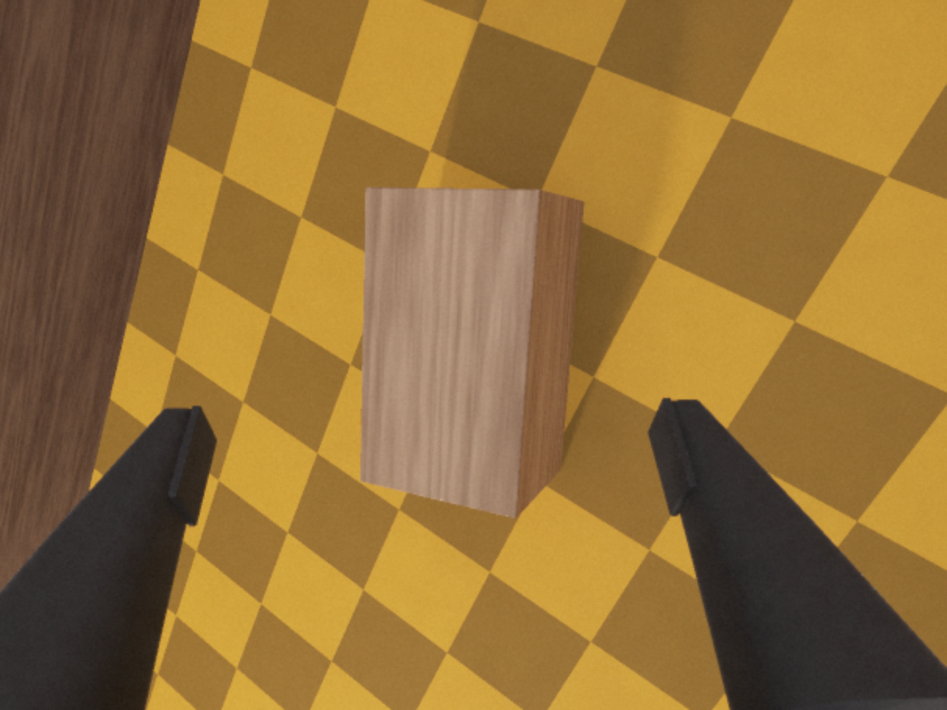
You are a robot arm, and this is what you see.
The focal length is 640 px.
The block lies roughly 6.1 centimeters from the fingertips.
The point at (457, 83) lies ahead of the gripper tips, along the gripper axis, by 14.2 centimeters.
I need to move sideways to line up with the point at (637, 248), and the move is 6.4 centimeters to the right.
